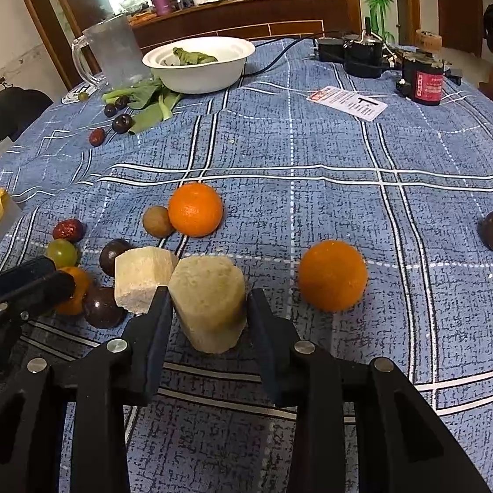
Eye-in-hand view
Question: Tell me if the brown fruit seen at (157, 221) is wider than 3.2 cm.
Answer: no

Question: How far does the camera sit from the pale peeled chunk seen at (206, 286)?
Answer: about 11.2 cm

Question: Measure how far the brown fruit seen at (157, 221) and the pale peeled chunk seen at (206, 286) are from each other.
Answer: about 7.8 cm

Question: From this vantage point, how far off is the brown fruit seen at (157, 221)?
Answer: about 17.8 cm

